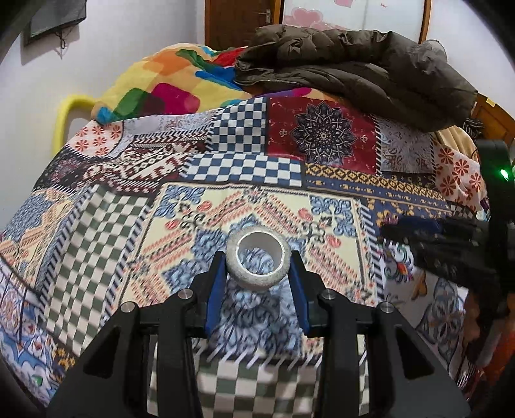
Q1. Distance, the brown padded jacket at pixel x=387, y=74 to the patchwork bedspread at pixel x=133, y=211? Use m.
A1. approximately 0.443 metres

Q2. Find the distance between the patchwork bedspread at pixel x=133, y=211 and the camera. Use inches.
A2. approximately 7.8 inches

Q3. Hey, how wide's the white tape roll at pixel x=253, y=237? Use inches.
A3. approximately 1.5 inches

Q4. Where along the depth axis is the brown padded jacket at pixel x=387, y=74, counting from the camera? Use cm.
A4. approximately 23.1 centimetres

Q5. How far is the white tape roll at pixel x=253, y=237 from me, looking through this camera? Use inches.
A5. approximately 4.8 inches

